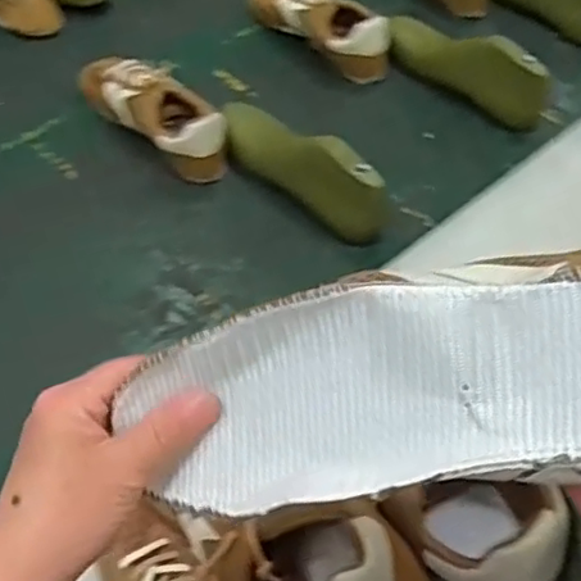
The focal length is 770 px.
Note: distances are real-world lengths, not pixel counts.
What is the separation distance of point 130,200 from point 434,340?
588 mm

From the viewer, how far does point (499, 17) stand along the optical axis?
113.7cm

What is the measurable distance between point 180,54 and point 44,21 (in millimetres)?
182

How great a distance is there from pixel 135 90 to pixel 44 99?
156mm

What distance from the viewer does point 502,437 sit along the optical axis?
0.282 m

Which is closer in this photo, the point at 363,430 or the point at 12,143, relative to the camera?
the point at 363,430

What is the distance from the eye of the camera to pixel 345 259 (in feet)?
2.664

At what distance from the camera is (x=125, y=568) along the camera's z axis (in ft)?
1.639

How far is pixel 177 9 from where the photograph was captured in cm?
104.3

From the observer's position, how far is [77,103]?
92.5cm

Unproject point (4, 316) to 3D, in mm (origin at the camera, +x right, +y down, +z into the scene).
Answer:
(-272, 24, 711)

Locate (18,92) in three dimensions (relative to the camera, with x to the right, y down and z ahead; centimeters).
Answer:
(-33.9, -24.6, 93.4)

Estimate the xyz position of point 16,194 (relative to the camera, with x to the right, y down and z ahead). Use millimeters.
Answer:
(-292, -102, 797)

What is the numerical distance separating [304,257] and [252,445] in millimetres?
502

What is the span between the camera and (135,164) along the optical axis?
0.853 m

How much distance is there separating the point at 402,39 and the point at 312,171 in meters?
0.303

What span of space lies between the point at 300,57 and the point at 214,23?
0.128 metres

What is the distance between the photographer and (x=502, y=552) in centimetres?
43.4

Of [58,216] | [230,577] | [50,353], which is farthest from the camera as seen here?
[58,216]

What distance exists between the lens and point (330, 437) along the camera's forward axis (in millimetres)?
308

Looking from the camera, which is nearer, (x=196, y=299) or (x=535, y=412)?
(x=535, y=412)

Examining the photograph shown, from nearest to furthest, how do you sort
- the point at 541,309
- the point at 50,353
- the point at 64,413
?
the point at 541,309, the point at 64,413, the point at 50,353

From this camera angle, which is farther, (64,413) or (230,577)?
(230,577)
